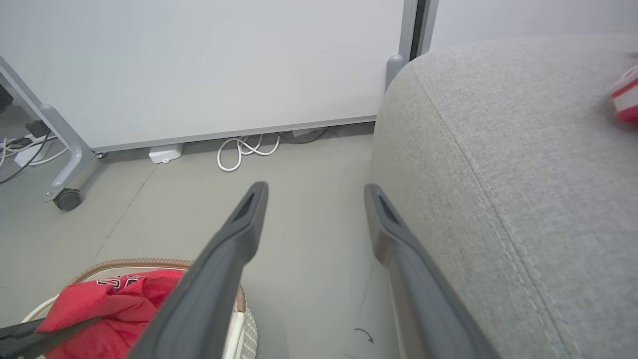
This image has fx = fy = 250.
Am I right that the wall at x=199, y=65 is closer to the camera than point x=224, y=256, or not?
No.
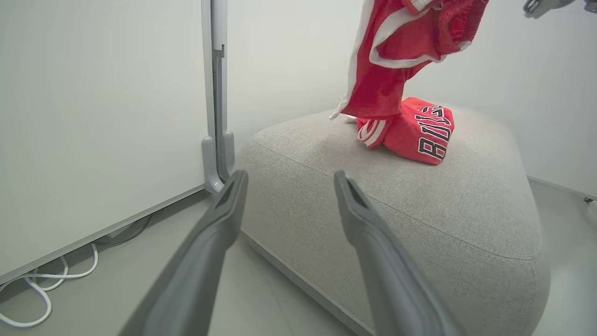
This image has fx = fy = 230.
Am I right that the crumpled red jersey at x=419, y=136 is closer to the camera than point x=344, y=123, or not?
Yes.
